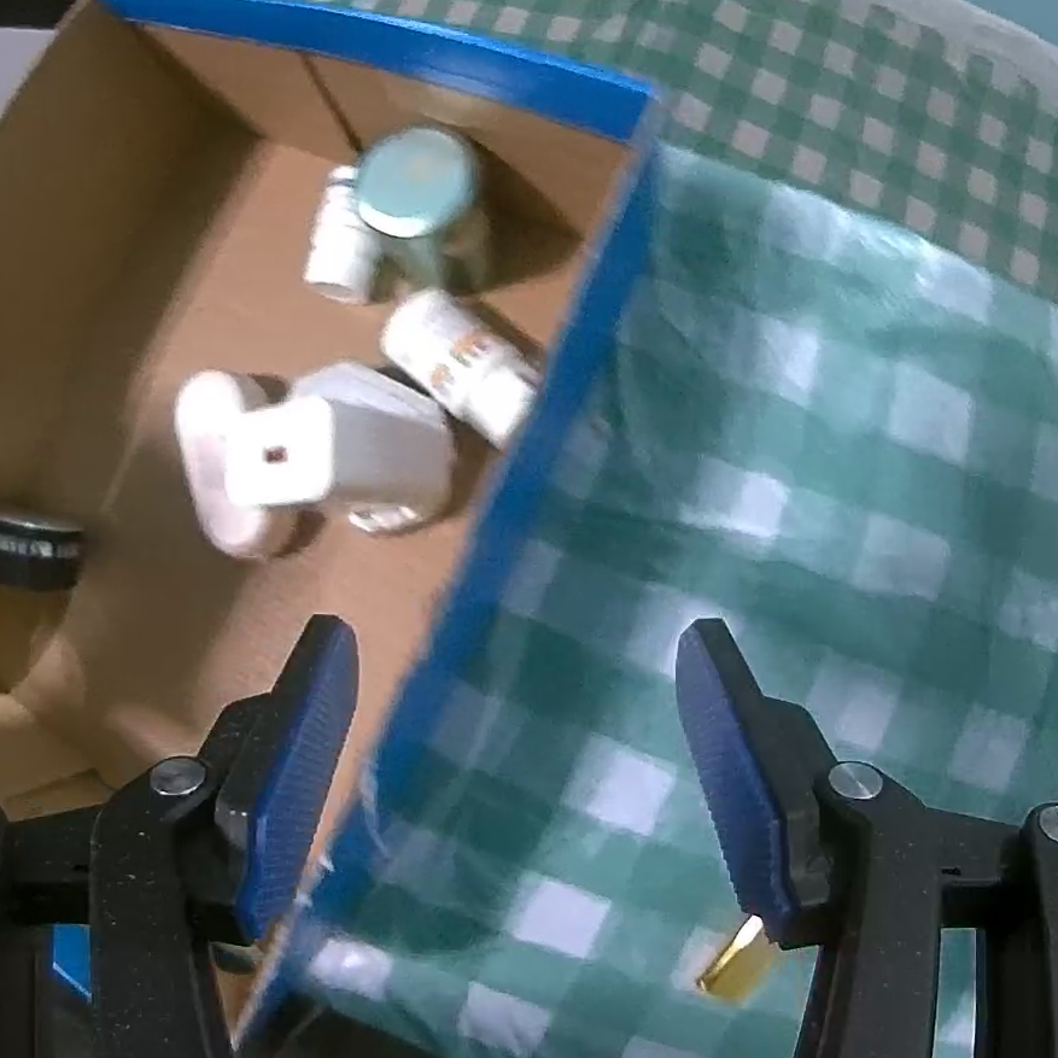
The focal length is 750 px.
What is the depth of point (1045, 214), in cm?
59.1
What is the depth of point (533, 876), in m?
0.250
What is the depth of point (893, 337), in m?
0.265
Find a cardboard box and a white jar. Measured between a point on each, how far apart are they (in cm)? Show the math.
Cardboard box: pixel (120, 243), depth ≈ 29.9 cm
White jar: pixel (440, 345), depth ≈ 25.2 cm
Offset across the image ≈ 16.6 cm
Depth offset = 29.9 − 25.2 = 4.7 cm
Straight-line distance = √(offset across the image² + depth offset²) = √(16.6² + 4.7²) = 17.3 cm
